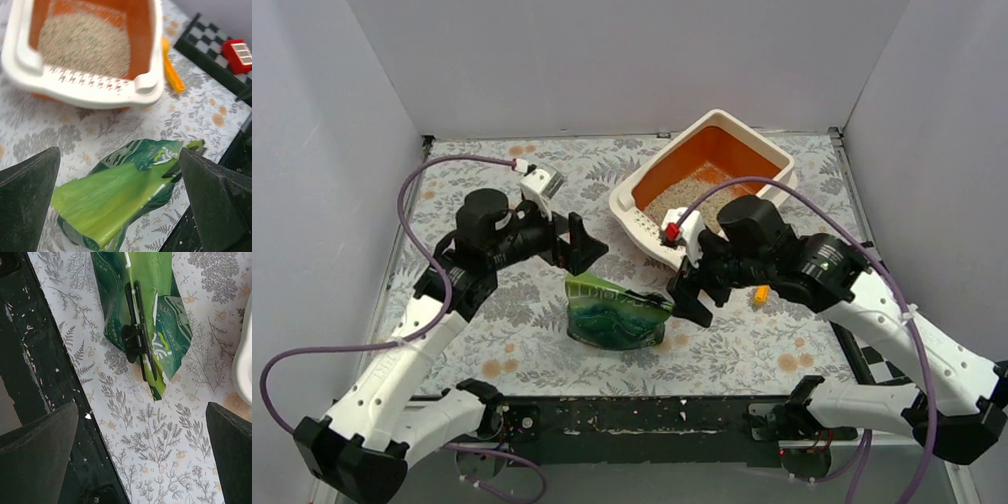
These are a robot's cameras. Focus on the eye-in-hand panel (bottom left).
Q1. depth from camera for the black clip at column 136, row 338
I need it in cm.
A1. approx. 22 cm

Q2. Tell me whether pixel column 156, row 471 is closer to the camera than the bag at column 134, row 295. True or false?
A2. false

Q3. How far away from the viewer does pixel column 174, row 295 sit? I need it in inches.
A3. approx. 13 in

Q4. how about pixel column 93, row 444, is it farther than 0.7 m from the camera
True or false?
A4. false

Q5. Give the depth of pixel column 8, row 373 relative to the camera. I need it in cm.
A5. approx. 43 cm

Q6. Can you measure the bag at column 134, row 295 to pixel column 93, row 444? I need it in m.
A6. approx. 0.29 m

